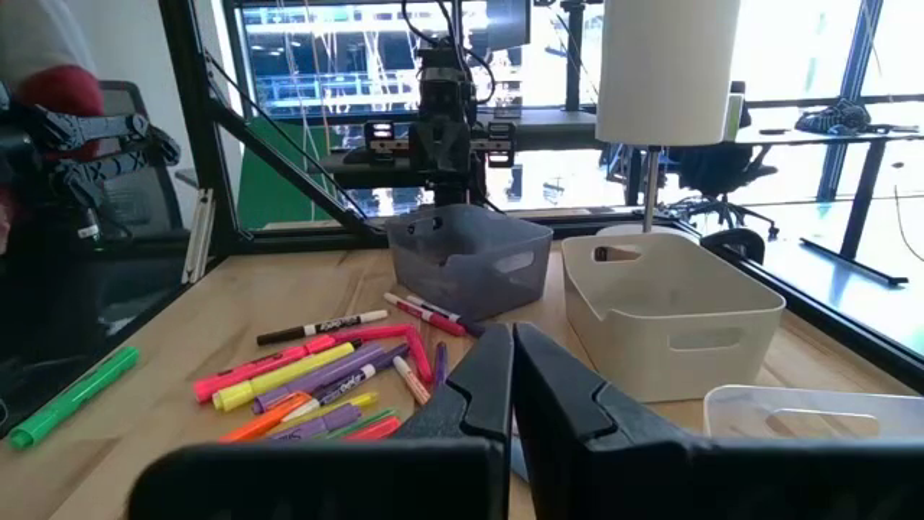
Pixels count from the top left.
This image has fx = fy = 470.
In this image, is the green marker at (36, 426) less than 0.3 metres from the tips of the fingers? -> no
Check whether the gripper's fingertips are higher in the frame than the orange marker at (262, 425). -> yes
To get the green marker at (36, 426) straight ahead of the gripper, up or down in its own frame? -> down
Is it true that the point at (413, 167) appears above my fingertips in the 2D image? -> yes
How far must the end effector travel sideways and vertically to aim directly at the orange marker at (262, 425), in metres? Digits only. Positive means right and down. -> -0.167, +0.182
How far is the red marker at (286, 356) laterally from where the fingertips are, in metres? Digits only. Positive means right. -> -0.179
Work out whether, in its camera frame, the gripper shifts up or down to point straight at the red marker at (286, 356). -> down
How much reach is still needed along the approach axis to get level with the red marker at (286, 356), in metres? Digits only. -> 0.272
